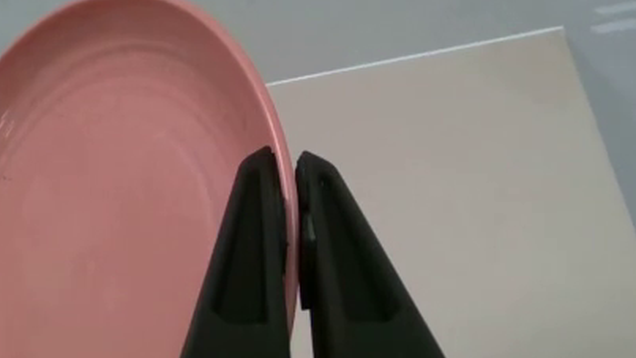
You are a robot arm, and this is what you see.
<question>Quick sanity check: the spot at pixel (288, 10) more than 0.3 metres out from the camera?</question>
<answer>Yes</answer>
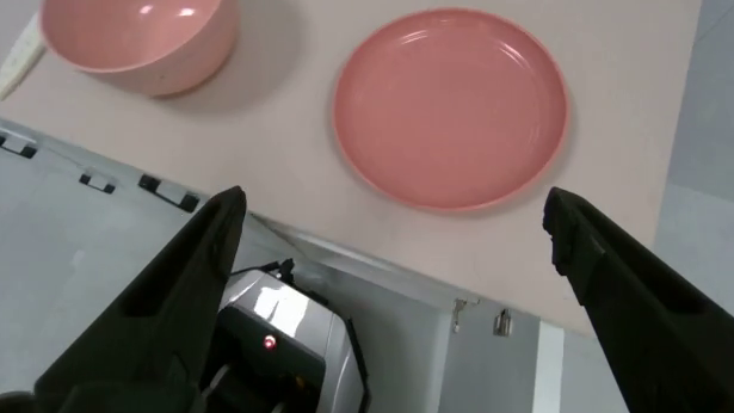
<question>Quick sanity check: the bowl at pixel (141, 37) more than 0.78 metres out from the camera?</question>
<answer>No</answer>
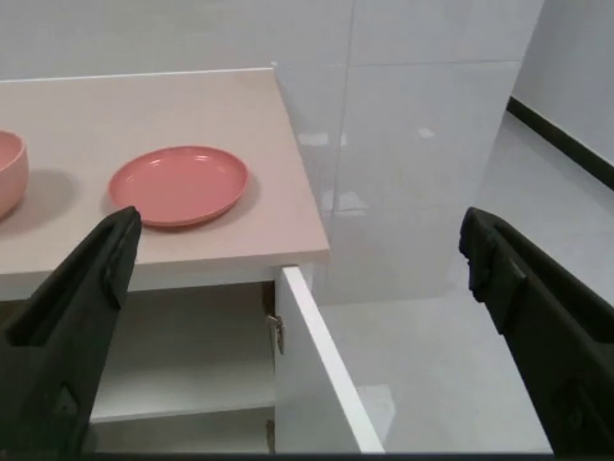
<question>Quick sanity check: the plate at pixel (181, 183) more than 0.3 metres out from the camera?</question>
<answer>Yes</answer>
